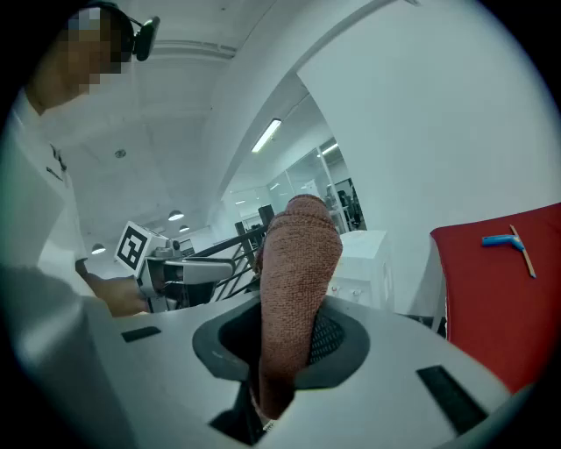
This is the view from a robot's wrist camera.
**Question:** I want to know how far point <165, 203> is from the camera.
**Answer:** About 3.96 m.

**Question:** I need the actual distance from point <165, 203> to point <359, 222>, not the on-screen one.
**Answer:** About 7.04 m.

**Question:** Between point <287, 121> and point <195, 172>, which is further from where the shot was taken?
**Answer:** Point <195, 172>.

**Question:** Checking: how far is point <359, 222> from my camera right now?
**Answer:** About 4.12 m.

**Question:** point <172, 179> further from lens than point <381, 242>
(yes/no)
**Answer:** Yes.

